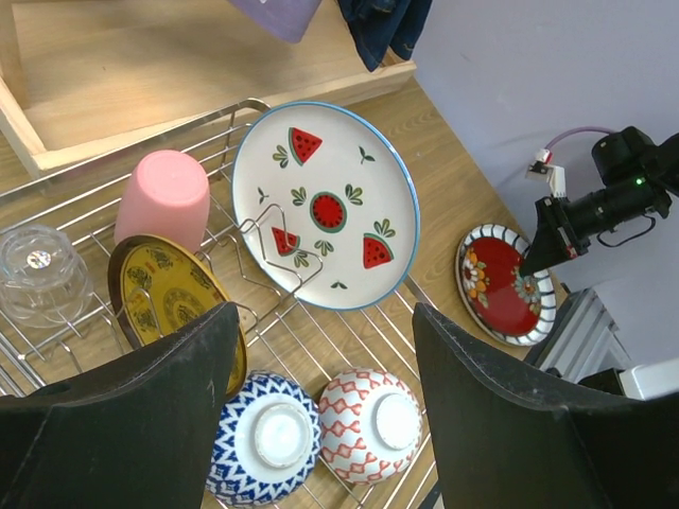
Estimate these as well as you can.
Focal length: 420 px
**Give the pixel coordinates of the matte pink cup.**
(162, 203)

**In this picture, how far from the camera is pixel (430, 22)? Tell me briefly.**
75.0 centimeters or so.

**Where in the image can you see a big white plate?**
(327, 207)

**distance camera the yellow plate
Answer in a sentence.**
Its depth is about 33.5 centimeters.

